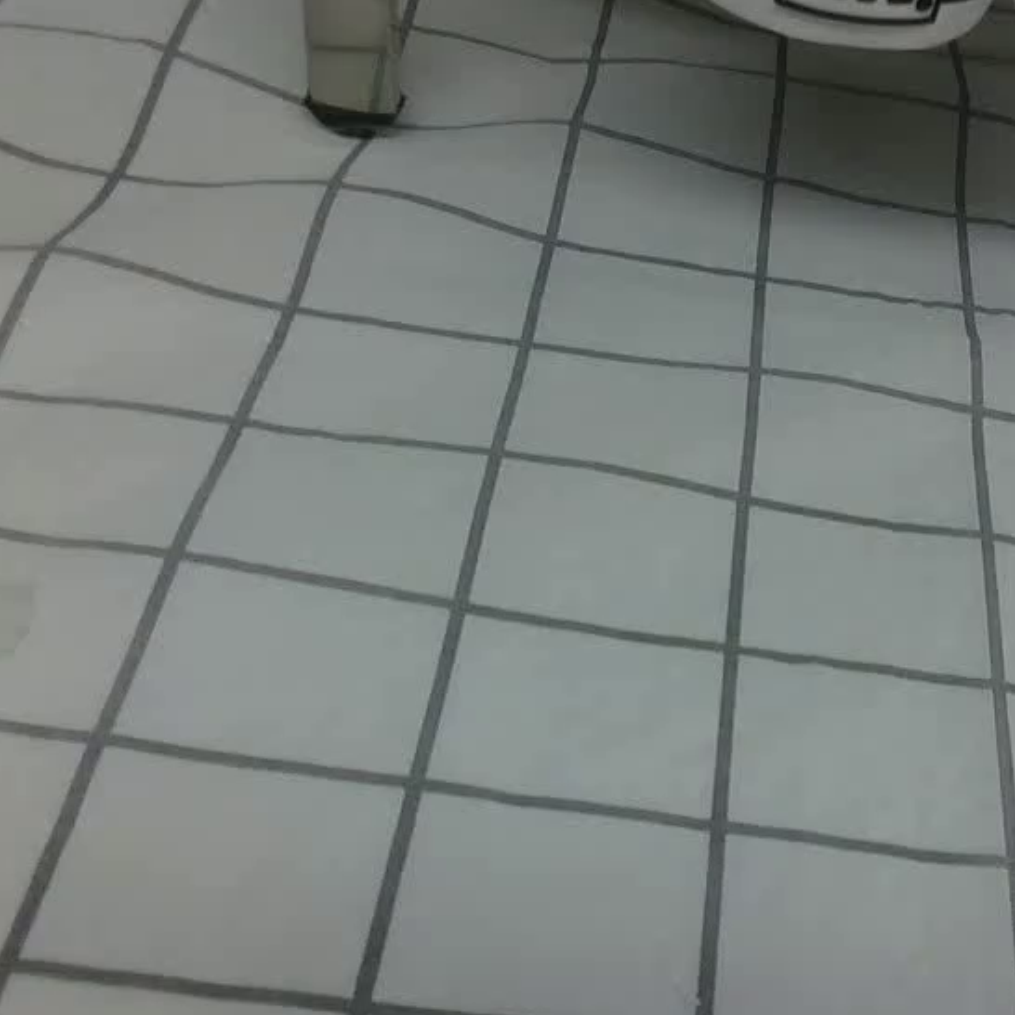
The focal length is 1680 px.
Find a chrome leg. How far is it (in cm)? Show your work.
Position in the image: (355, 28)
Edge pixels: (303, 37), (401, 33)
Size in the image = √((401 − 303)² + (37 − 33)²) = 98 px
Real size ≈ 2.2 cm
Depth = focal length × real size / size in the image = 1680 × 2.2 / 98 = 37.7 cm
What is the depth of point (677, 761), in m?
0.273
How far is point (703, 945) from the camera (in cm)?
24.9
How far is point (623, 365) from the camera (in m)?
0.346
